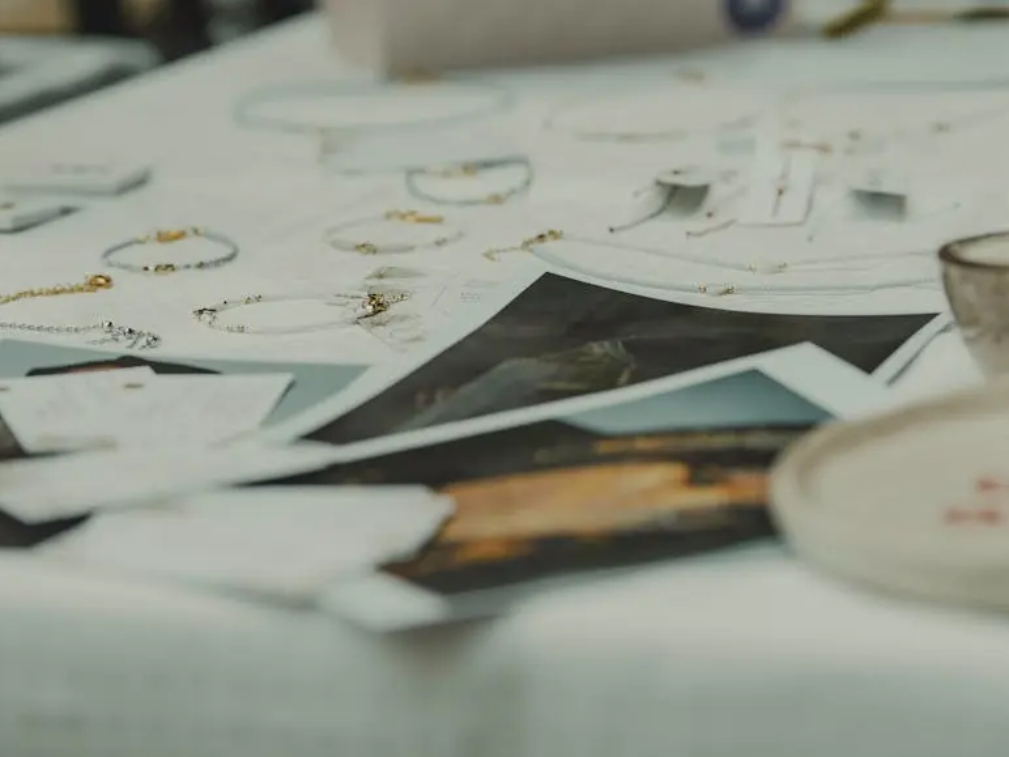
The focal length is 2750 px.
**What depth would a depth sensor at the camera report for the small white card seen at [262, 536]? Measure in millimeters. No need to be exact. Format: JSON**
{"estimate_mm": 666}

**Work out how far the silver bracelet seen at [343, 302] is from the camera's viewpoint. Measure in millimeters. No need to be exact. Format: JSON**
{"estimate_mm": 864}

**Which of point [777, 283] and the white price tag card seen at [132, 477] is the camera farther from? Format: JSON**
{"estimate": "point [777, 283]"}

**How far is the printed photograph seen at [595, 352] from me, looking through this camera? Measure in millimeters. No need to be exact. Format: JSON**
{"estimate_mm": 791}

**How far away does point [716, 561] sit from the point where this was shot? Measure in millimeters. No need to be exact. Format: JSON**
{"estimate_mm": 651}

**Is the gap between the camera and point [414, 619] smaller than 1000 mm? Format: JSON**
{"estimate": true}

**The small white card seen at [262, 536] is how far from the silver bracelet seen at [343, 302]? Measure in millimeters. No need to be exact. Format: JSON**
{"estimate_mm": 206}

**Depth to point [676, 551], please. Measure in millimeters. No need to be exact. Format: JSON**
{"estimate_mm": 651}

